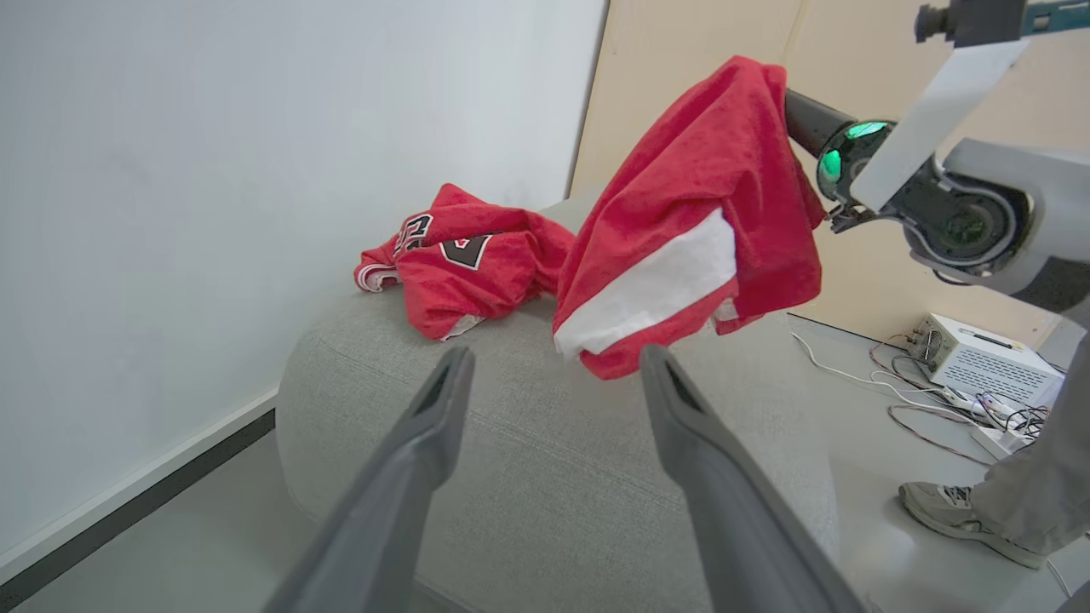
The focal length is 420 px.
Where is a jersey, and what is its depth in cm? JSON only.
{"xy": [460, 272], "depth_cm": 39.9}
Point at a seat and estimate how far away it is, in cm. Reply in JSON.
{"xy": [511, 486], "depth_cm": 34.0}
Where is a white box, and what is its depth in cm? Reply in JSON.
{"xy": [979, 362], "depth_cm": 118.7}
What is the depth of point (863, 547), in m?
0.704
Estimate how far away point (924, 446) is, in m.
0.983
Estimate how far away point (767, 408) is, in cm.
39.7
